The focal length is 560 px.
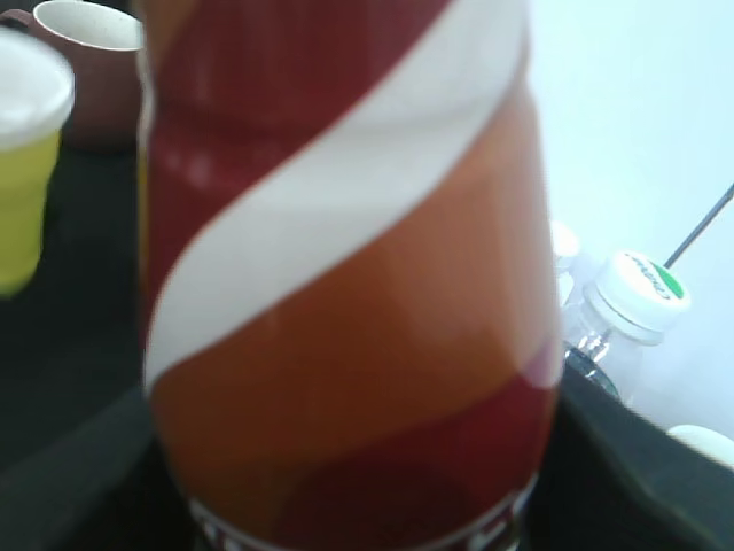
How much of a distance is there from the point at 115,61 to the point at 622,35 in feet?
1.121

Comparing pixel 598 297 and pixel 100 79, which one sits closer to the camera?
pixel 598 297

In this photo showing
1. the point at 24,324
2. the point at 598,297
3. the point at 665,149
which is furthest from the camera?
the point at 665,149

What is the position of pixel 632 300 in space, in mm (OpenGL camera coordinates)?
(85, -15, -184)

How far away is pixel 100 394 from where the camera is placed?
262mm

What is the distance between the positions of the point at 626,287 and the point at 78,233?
0.981 feet

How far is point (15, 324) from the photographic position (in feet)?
0.910

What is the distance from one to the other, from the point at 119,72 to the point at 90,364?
223mm

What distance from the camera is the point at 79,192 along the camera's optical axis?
0.366 metres

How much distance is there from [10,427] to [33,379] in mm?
26

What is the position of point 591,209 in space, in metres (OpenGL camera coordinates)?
(0.163, 0.033, -0.415)

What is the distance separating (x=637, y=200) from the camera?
390 mm

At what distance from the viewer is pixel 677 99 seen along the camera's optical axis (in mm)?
358

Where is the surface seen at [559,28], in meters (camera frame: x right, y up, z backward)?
(0.133, 0.159, -0.397)

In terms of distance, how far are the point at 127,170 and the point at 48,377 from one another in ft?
0.595

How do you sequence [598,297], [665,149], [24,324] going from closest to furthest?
[598,297], [24,324], [665,149]

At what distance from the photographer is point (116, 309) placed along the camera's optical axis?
0.302 m

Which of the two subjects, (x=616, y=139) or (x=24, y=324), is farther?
(x=616, y=139)

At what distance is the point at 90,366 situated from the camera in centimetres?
27.1

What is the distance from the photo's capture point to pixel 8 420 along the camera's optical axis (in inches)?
9.45

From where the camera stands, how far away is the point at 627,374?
8.17 inches
